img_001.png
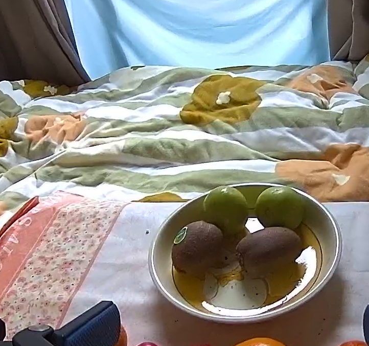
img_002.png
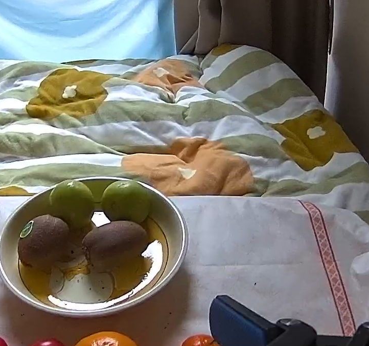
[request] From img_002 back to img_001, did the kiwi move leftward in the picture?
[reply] no
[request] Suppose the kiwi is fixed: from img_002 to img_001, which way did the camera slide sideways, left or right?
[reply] left
